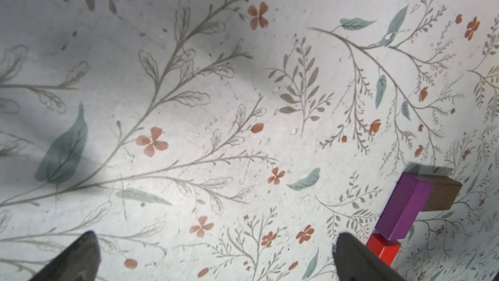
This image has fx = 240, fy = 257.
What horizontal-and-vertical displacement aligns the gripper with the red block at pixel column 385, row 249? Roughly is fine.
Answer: right: 6 inches / down: 5 inches
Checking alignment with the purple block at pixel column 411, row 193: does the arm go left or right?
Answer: right
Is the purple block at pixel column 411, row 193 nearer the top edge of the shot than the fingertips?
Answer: yes
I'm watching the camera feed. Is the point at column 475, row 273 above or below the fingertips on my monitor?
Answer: below
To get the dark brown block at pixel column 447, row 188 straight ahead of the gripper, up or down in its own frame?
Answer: down
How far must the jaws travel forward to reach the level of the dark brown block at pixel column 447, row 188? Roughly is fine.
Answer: 4 inches
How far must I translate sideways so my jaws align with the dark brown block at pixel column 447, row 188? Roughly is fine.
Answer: right: 9 inches
